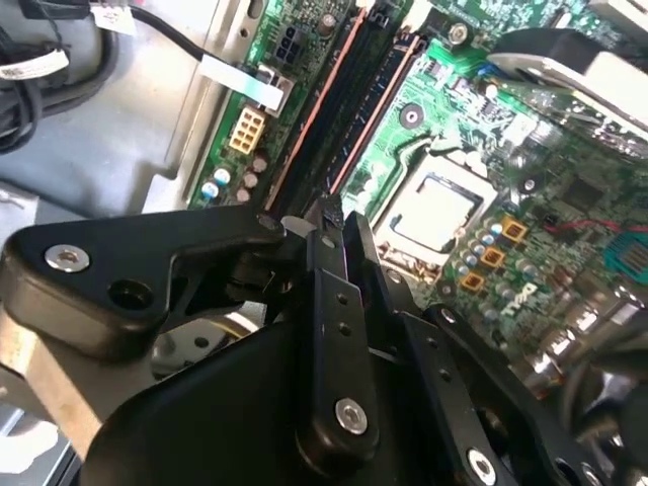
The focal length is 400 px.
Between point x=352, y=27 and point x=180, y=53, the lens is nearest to point x=352, y=27.
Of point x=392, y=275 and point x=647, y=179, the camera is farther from point x=647, y=179.
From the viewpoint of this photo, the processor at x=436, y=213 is 21.2 cm away.
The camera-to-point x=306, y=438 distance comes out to 6.0 cm.
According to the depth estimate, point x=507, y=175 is 20.8 cm from the camera.
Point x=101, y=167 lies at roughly 21.6 cm from the camera.
